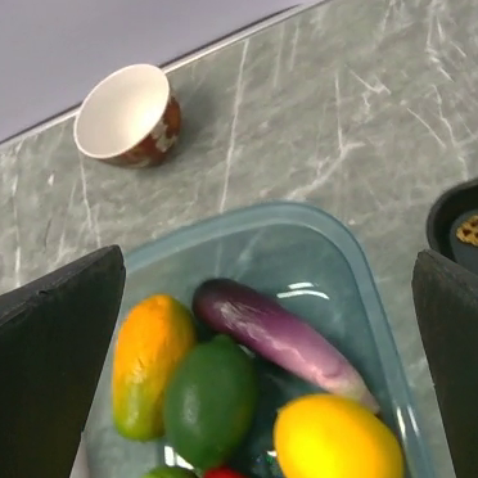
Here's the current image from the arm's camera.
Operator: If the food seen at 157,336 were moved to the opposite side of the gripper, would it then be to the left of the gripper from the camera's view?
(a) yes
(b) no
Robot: b
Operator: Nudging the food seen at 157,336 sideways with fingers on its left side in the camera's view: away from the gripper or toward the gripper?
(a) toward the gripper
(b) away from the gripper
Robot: a
